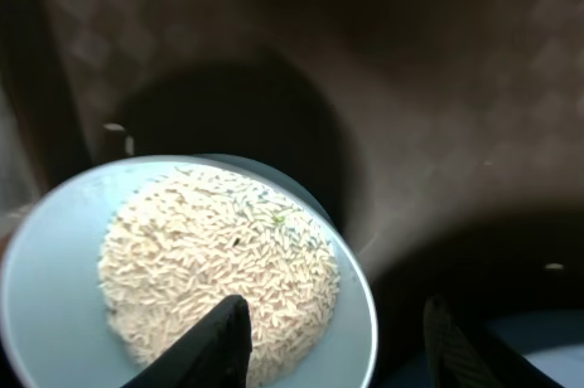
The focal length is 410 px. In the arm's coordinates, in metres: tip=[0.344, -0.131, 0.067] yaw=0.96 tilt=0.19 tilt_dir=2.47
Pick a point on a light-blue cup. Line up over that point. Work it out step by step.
Light-blue cup: pixel (70, 359)
Spot straight below the gripper: (333, 206)
Gap right in the picture ~ -0.094 m
Gap up in the picture ~ -0.047 m
Picture right, in the arm's axes = (cos(yaw), sin(yaw)) = (cos(0.96), sin(0.96)) = (0.574, 0.819)
Picture up, in the arm's axes = (-sin(yaw), cos(yaw)) = (-0.819, 0.574)
Move = gap right * picture right + gap up * picture up = -0.094 * (0.574, 0.819) + (-0.047) * (-0.819, 0.574) = (-0.015, -0.104) m
Target = tip + move = (0.344, -0.131) + (-0.015, -0.104) = (0.329, -0.235) m
Distance to move = sqrt((-0.015)**2 + (-0.104)**2) = 0.105 m
Lined up to begin with (within 0.02 m)? 0.105 >= 0.02, so no
